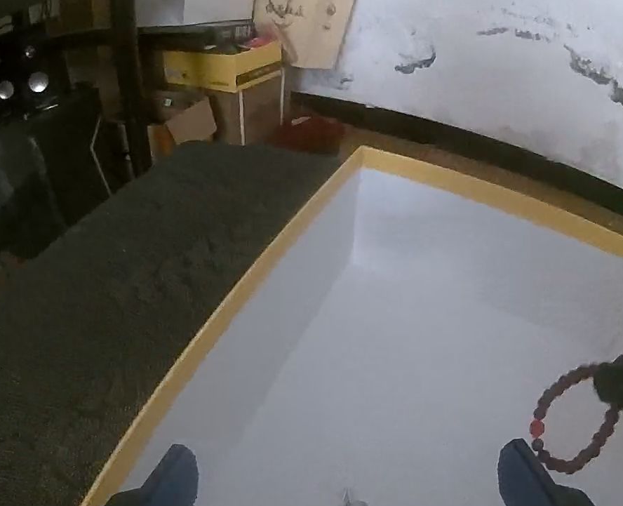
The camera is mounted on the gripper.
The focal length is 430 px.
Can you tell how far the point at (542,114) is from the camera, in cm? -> The depth is 133.3 centimeters.
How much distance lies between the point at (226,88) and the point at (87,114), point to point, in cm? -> 42.5 centimeters
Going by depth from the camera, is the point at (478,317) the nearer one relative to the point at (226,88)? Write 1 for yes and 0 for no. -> 1
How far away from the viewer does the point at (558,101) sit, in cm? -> It's about 127.7 centimeters away.
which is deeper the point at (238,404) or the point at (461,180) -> The point at (461,180) is deeper.
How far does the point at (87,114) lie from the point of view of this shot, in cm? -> I'd estimate 86.1 centimeters.
